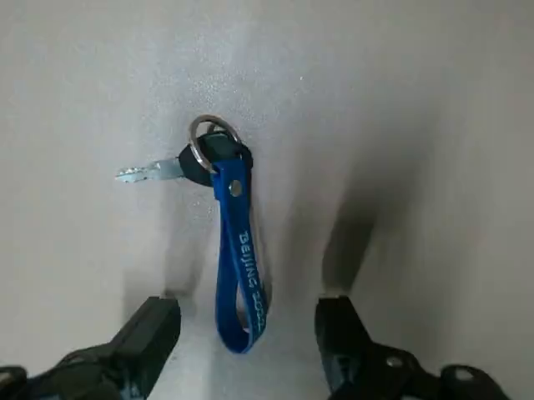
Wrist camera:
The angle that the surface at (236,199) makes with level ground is 39°.
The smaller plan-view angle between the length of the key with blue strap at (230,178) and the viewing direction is 2°.
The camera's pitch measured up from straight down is 8°.
